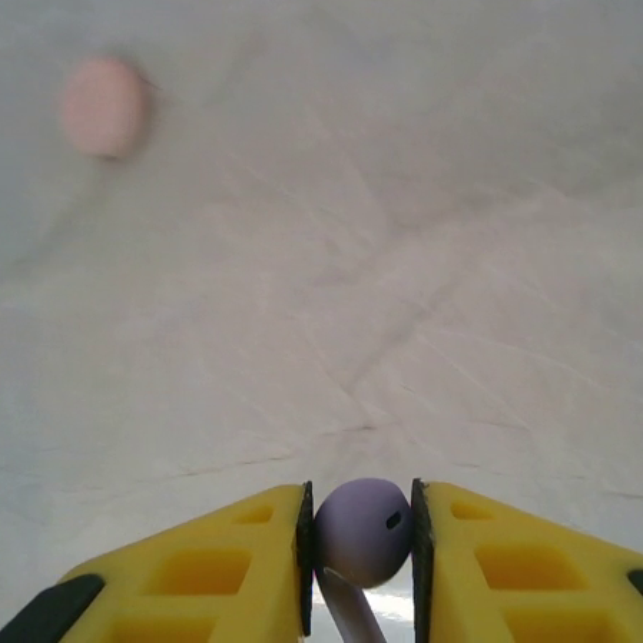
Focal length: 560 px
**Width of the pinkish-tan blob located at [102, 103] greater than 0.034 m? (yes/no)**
yes

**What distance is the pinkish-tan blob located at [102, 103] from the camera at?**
approx. 26.8 cm

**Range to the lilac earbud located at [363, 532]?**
approx. 8.3 cm

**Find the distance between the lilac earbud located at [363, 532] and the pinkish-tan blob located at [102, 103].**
approx. 25.6 cm

